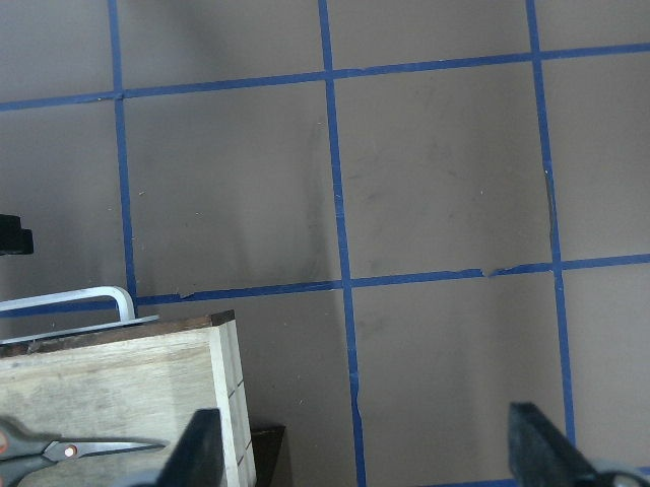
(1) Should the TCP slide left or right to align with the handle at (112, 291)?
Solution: left
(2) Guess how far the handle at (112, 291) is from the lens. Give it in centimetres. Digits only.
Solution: 38.3
